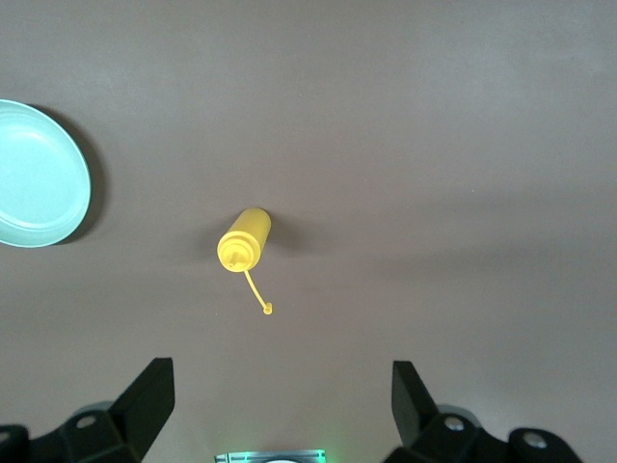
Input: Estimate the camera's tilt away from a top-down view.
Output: 16 deg
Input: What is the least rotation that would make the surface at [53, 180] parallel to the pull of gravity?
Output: 86 deg
